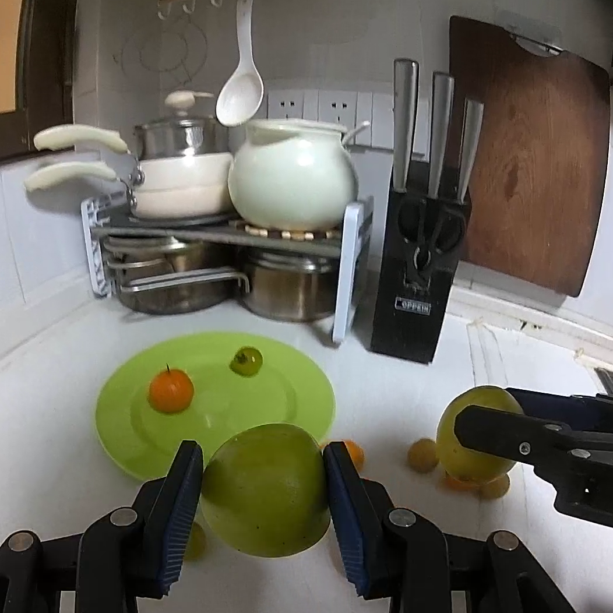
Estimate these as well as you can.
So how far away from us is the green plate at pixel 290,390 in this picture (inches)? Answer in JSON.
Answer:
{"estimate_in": 13.7}
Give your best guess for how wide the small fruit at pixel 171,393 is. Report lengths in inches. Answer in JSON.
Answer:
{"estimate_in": 1.6}
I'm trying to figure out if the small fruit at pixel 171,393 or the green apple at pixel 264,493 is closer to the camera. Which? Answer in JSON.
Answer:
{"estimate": "green apple"}
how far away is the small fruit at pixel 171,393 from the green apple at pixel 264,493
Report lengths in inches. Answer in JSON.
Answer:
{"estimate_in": 8.8}
